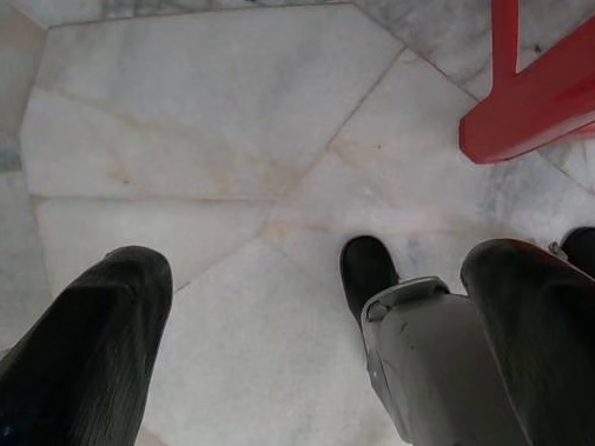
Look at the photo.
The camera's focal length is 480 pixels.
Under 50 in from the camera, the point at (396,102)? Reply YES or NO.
YES.

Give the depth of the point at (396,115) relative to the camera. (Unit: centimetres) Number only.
63.8

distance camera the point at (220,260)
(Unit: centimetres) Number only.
65.2

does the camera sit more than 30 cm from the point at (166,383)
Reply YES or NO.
YES.

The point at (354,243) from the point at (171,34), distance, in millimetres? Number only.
374

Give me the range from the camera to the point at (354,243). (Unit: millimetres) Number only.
631

